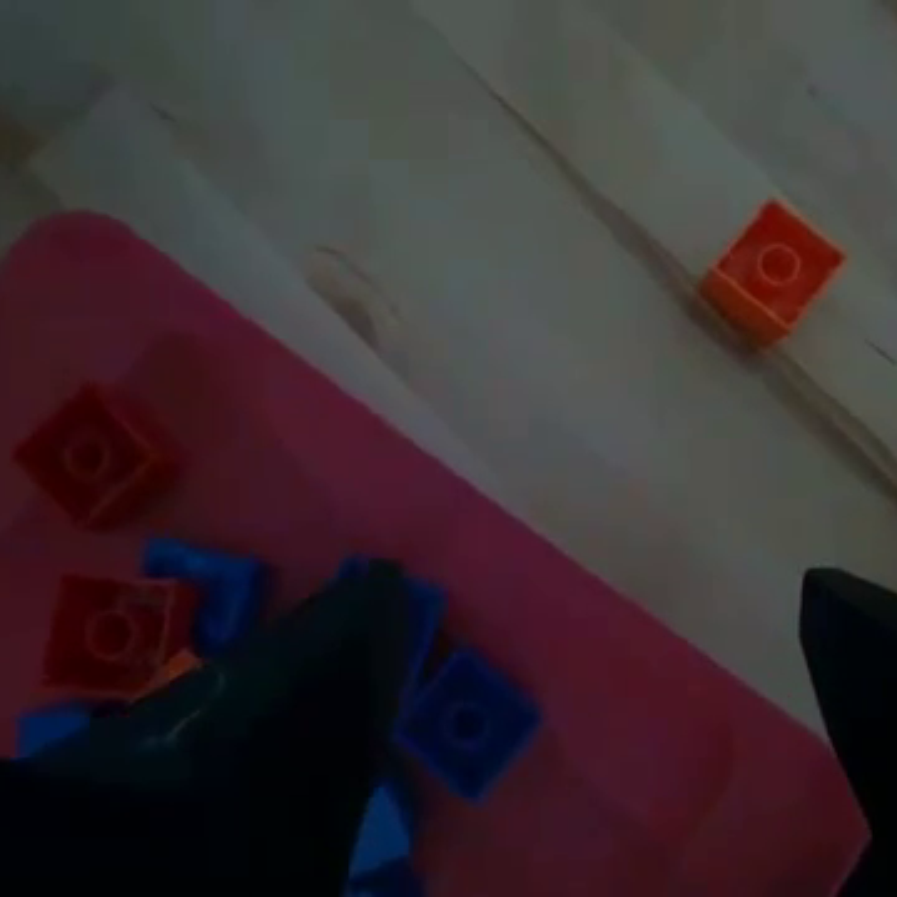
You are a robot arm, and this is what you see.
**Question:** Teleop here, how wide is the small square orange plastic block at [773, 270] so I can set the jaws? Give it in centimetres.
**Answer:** Approximately 3.8 centimetres.

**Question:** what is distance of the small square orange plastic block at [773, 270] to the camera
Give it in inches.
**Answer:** Approximately 10.0 inches.

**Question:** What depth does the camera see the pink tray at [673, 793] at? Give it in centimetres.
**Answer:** Approximately 25.4 centimetres.

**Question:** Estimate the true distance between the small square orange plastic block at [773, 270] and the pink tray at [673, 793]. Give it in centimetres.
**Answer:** Approximately 16.8 centimetres.

